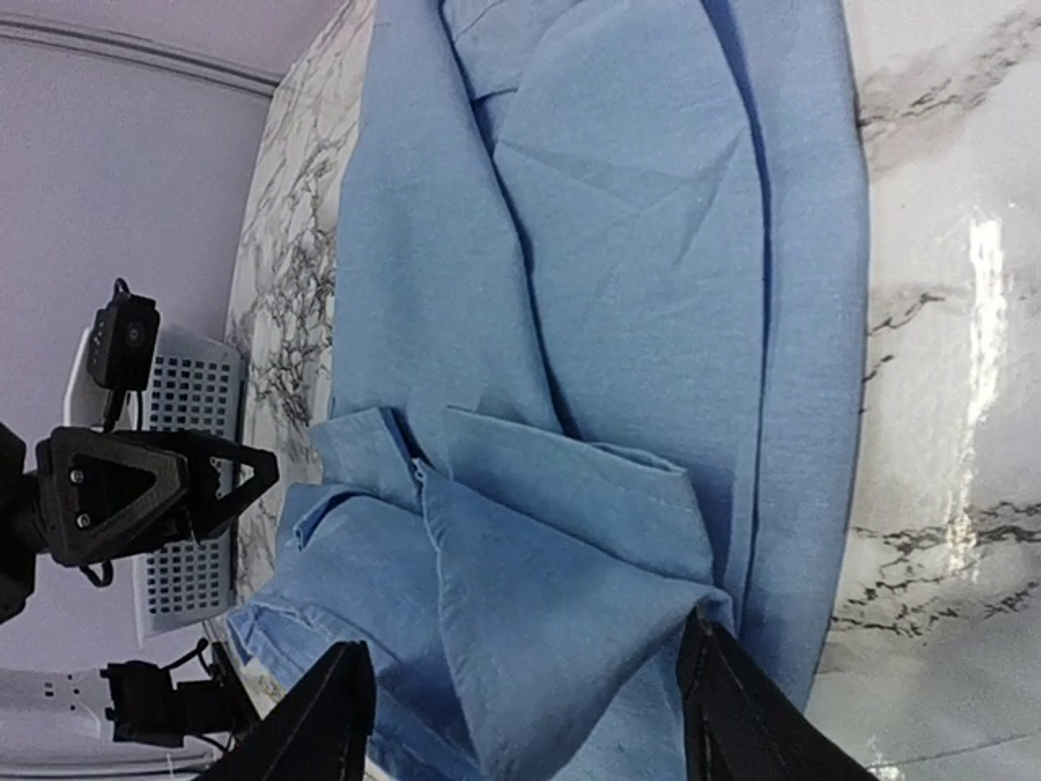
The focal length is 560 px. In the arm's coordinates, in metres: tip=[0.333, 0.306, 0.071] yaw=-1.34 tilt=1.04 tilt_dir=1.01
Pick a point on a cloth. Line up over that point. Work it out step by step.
Cloth: pixel (565, 332)
Going straight down, the gripper lands at: (553, 659)
Offset right in the image ≈ -0.031 m, after correcting for the viewing angle (in raw pixels, the point is right of the landing spot)
Offset up in the image ≈ 0.080 m
Image right, in the arm's axes = (cos(yaw), sin(yaw)) = (cos(-1.34), sin(-1.34)) = (0.229, -0.973)
Image up, in the arm's axes = (-sin(yaw), cos(yaw)) = (0.973, 0.229)
Move = offset right × image right + offset up × image up = -0.031 × (0.229, -0.973) + 0.080 × (0.973, 0.229) = (0.071, 0.048) m
New position = tip + move = (0.333, 0.306) + (0.071, 0.048) = (0.404, 0.354) m
Length of the move = √(0.071² + 0.048²) = 0.086 m
Lined up to begin with (within 0.02 m)? 0.086 ≥ 0.02, so no
